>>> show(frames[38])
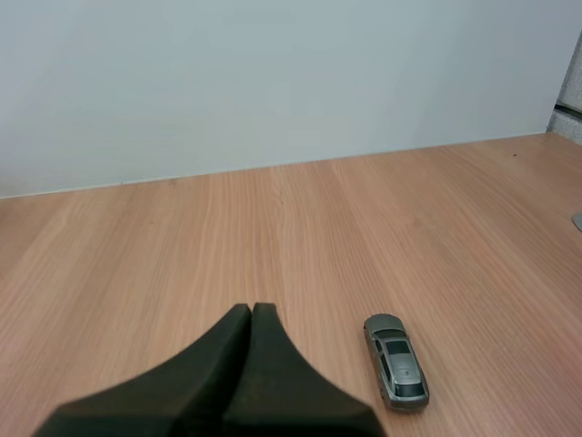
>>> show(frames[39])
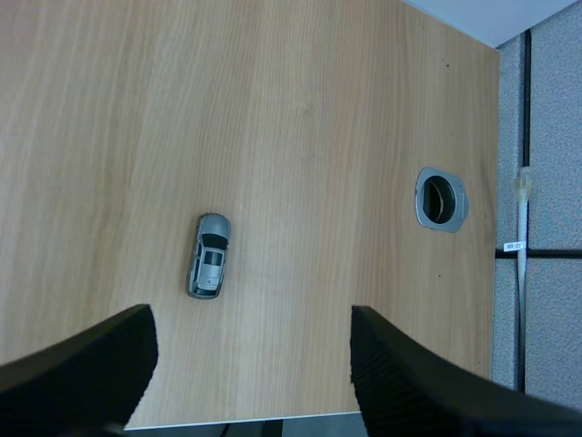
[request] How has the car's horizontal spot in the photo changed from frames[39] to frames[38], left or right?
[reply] right
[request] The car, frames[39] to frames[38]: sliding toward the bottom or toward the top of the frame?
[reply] toward the bottom
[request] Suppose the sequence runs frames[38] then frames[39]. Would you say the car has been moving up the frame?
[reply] yes
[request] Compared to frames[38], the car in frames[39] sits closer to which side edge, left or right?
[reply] left
